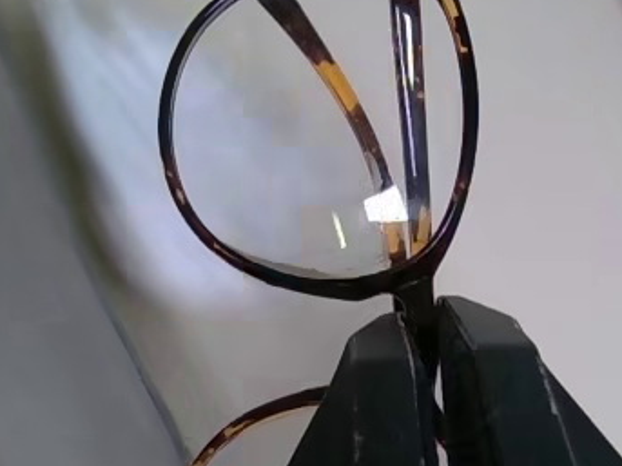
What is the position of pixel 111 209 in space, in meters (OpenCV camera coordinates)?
(-0.056, -0.006, 0.205)

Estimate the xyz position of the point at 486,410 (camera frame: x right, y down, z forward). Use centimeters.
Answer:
(1.7, 1.7, 6.8)

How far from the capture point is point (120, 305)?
0.195m

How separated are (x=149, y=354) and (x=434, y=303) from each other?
0.115 m

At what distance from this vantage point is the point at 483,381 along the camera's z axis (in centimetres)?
7.1

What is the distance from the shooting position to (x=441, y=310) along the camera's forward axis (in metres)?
0.096

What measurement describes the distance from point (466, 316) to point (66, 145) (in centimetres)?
15.3

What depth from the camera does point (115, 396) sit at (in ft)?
0.604

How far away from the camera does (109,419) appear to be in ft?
0.593

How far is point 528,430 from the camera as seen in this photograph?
6.6cm

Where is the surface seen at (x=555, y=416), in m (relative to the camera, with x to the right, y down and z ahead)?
(0.024, 0.018, 0.068)

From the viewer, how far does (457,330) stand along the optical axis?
0.276 feet

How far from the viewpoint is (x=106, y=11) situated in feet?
0.773

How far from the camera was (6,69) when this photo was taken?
0.211m
